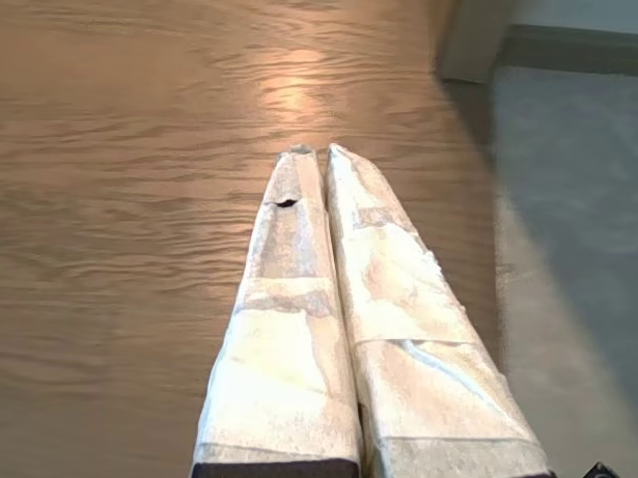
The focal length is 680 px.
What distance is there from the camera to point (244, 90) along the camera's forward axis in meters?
0.919

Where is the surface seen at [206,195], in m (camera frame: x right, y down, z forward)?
(-0.143, -0.055, 0.844)

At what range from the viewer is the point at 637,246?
2.751 ft

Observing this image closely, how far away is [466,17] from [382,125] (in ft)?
0.559

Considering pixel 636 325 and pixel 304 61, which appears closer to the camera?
pixel 636 325

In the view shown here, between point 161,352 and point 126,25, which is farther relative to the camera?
point 126,25

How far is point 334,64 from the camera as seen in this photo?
0.943 meters

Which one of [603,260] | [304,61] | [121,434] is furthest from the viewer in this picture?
[304,61]

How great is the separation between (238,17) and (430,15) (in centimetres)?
28.2

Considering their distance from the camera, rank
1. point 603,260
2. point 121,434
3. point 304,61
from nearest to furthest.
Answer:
point 121,434 → point 603,260 → point 304,61

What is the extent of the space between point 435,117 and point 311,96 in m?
0.167

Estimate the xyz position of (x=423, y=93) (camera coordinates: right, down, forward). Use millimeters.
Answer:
(140, -198, 927)

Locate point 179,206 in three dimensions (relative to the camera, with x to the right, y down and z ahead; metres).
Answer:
(-0.175, -0.040, 0.835)

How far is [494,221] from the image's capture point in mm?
843

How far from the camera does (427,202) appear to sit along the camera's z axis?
0.851 meters

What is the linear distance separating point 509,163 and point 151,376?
1.685ft

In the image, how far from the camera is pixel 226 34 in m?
0.962

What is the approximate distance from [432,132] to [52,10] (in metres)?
0.585

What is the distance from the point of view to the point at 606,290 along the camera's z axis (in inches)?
31.88

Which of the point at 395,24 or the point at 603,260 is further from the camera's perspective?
the point at 395,24

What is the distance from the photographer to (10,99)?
0.897 metres

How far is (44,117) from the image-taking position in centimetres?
88.8

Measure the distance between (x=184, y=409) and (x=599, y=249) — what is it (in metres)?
0.517
